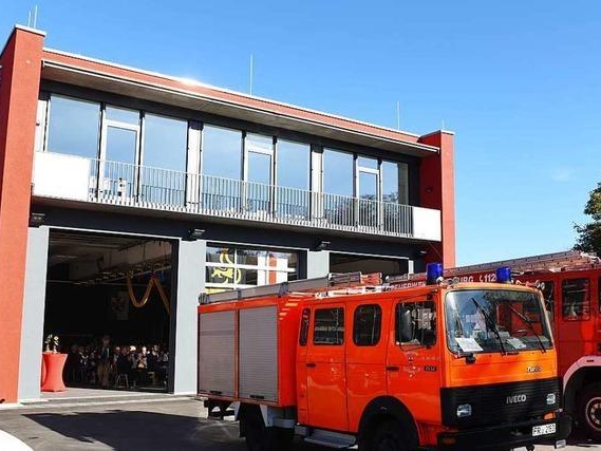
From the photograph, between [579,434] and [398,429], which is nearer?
[398,429]

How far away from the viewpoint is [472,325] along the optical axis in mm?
7563

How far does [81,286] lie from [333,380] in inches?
1162

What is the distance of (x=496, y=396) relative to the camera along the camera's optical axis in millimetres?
7388

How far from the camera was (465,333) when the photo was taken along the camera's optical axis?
7.46 meters

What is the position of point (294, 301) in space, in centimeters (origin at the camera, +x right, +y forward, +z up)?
(-9, 972, -114)

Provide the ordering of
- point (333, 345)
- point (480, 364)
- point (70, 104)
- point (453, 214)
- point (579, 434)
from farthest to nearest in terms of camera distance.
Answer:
point (453, 214) → point (70, 104) → point (579, 434) → point (333, 345) → point (480, 364)

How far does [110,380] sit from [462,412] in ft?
63.0

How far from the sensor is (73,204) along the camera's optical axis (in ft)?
56.6

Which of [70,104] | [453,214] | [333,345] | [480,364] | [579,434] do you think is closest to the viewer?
[480,364]

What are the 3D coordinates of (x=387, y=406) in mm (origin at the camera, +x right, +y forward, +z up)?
(1032, 7750, -2151)

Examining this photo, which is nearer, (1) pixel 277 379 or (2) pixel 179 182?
(1) pixel 277 379

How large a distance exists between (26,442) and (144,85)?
413 inches

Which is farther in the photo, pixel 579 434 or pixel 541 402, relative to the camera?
pixel 579 434

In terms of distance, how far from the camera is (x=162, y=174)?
19.0 metres

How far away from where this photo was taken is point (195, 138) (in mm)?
20206

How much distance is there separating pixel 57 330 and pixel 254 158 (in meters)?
19.7

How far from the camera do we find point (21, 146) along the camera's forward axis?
16.4m

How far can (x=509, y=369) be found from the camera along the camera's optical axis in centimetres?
758

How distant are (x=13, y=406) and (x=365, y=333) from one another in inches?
424

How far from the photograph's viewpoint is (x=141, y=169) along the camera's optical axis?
18.8 metres

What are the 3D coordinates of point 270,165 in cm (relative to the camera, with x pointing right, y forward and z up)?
(-99, 2171, 201)

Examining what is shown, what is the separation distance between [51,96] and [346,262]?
13498 millimetres
